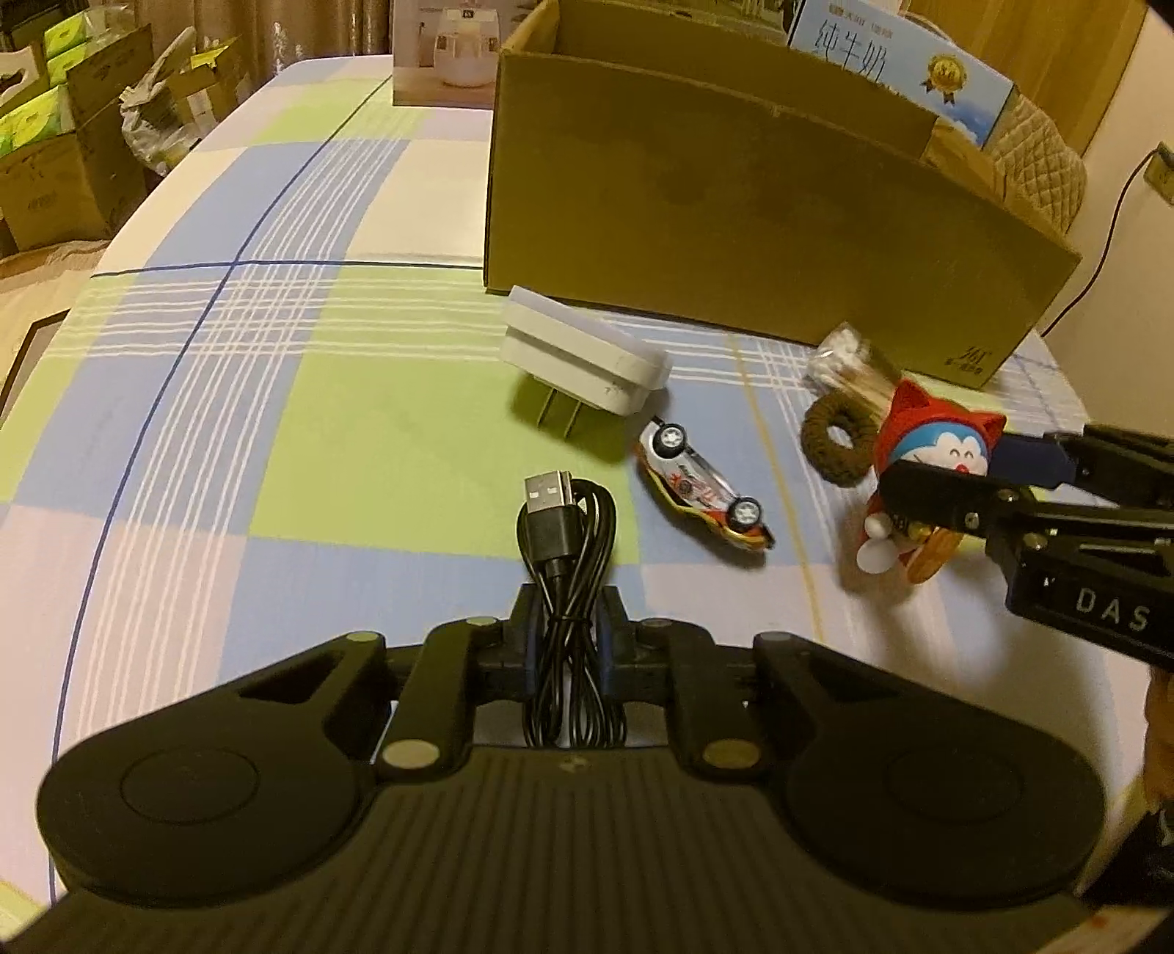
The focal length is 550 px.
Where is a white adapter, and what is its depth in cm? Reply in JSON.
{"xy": [588, 360], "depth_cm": 18.4}
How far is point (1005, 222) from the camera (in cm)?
19.2
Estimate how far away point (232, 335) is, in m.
0.231
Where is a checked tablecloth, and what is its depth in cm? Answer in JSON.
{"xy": [294, 412], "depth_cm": 21.1}
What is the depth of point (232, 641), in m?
0.154
